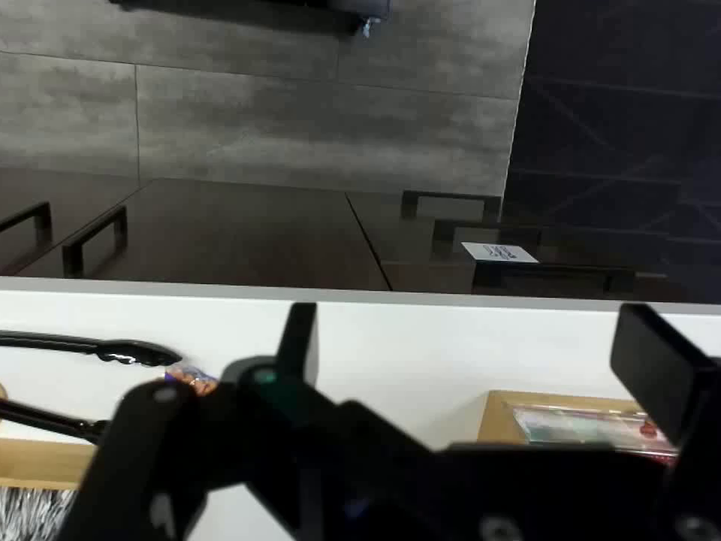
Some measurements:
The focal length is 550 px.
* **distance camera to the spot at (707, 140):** 1.58 m
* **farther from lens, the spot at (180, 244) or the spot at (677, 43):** The spot at (677, 43)
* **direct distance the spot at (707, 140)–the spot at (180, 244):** 1.51 m
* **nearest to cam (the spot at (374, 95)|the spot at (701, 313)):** The spot at (701, 313)
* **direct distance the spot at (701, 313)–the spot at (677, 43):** 1.18 m
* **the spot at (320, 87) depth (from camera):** 1.35 m
